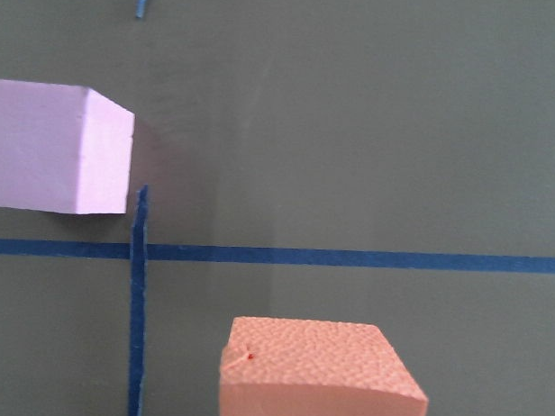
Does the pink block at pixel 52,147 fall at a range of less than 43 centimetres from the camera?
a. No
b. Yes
b
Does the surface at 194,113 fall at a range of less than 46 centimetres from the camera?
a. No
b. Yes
b
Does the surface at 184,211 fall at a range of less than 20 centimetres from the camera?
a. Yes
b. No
b
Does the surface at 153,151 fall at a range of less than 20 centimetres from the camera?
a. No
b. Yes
a
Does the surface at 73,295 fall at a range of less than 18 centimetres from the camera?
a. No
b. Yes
a
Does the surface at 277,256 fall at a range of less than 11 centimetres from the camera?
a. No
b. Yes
a
